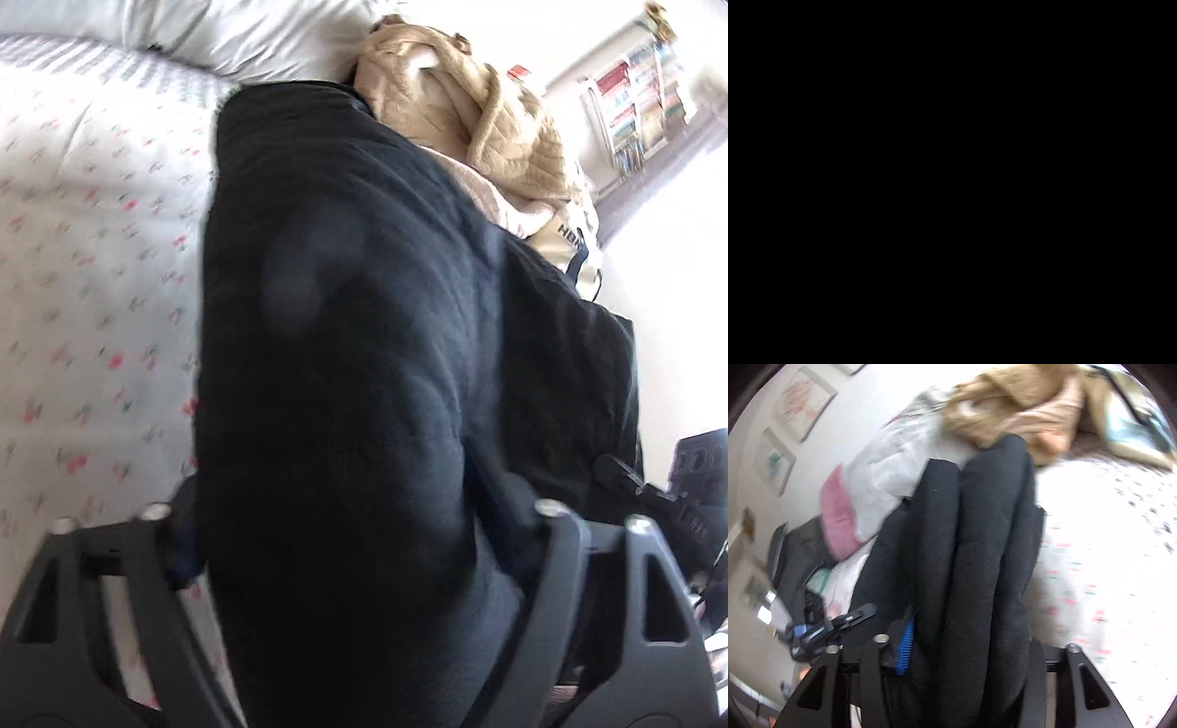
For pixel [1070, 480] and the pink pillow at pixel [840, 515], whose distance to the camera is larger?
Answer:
the pink pillow at pixel [840, 515]
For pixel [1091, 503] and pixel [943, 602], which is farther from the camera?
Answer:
pixel [1091, 503]
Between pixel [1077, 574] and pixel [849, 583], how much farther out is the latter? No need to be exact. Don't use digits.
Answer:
fifty-eight centimetres
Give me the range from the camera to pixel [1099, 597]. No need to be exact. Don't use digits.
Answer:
fifteen centimetres
